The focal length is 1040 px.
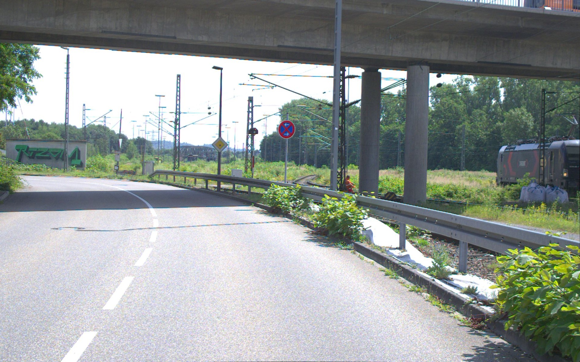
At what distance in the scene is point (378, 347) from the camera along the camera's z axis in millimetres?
8423

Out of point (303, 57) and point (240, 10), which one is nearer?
point (240, 10)

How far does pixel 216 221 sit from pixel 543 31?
82.8 feet

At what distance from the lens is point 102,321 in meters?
9.84

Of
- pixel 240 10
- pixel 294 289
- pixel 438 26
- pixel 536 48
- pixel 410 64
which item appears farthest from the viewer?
pixel 410 64

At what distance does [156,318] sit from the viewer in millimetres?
9993

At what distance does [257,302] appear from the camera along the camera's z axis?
36.5 ft

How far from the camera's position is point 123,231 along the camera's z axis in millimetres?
21802

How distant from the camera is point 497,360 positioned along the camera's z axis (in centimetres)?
784

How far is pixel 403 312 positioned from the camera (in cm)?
1036

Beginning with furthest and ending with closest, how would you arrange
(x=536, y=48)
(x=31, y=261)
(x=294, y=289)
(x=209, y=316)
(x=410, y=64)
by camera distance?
(x=410, y=64)
(x=536, y=48)
(x=31, y=261)
(x=294, y=289)
(x=209, y=316)

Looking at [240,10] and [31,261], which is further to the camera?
[240,10]

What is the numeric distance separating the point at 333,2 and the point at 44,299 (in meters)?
28.9

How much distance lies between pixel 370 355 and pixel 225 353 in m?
1.15

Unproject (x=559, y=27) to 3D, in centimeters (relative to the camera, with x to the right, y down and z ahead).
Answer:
(1166, -641, 4453)

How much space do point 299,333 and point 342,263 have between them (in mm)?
6202

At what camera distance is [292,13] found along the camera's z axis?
1613 inches

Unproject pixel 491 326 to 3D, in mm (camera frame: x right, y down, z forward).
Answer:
(1825, 1332, 9277)

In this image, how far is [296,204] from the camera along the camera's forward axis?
28199 mm

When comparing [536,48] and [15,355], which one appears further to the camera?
[536,48]

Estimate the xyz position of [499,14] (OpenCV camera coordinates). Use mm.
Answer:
(8723, -6661, 42654)

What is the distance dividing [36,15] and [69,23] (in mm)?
1269

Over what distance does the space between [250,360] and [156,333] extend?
5.20 ft
